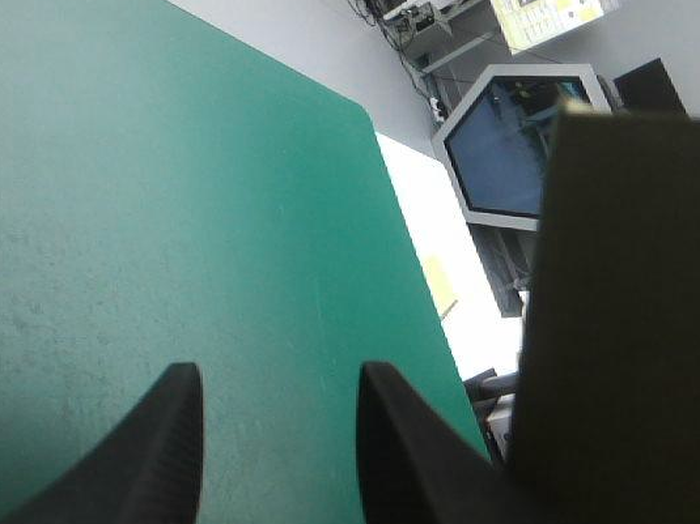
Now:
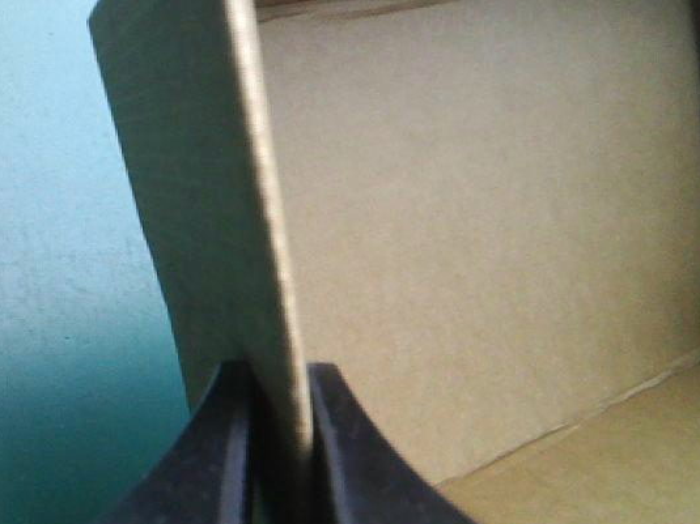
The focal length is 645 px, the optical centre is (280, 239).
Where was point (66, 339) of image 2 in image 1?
out of view
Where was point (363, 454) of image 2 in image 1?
on the gripper
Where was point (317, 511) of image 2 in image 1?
on the gripper
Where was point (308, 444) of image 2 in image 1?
on the gripper
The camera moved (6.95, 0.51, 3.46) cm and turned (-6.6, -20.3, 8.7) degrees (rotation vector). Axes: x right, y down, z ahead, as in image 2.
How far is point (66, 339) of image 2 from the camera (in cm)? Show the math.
Match in image 1: out of view, so can't triangulate
Estimated depth ≈ 33.2 cm
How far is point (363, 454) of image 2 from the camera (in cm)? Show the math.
Match in image 1: it moves with the camera, so can't triangulate
Estimated depth ≈ 8.5 cm
